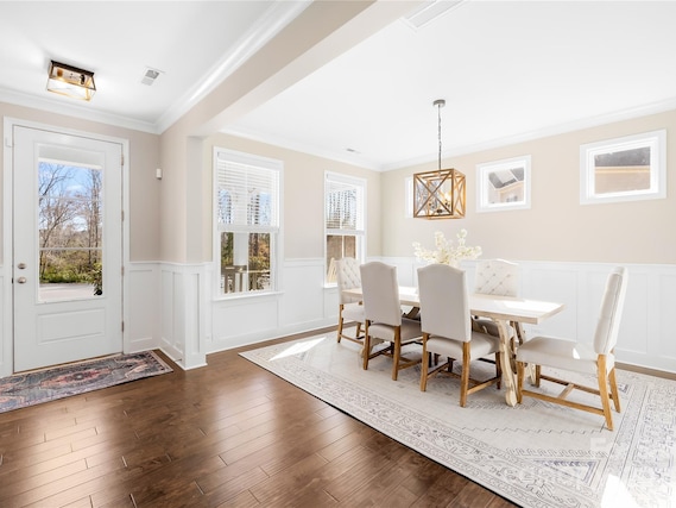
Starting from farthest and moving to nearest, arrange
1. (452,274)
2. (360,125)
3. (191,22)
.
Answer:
(360,125)
(452,274)
(191,22)

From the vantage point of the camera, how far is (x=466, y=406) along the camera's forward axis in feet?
8.95

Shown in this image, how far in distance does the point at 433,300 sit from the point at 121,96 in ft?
11.2

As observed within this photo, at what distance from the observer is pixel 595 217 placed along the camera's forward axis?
401 cm

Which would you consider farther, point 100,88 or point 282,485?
point 100,88

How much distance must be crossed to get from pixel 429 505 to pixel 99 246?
3826 millimetres

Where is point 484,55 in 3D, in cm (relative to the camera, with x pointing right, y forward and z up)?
(109, 264, 148)

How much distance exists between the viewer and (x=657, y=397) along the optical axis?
9.49 ft

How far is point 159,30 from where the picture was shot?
91.2 inches

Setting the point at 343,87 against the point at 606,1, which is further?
the point at 343,87

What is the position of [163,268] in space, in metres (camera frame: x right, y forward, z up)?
(-2.01, 4.02, -0.16)

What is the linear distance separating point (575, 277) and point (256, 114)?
410cm

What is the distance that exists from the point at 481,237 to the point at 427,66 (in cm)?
280

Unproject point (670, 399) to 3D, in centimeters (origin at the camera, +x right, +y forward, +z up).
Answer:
(267, 288, -117)

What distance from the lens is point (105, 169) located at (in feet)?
12.2

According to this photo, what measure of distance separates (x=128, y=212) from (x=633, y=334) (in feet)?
18.3

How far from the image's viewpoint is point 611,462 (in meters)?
2.04

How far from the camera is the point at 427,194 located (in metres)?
3.43

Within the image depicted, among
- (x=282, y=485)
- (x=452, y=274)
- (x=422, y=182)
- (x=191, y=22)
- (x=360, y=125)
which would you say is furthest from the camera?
(x=360, y=125)

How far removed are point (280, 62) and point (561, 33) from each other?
189 cm

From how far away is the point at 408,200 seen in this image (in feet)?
19.2

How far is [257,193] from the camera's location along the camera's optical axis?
4.52 m

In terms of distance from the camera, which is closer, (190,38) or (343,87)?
(190,38)
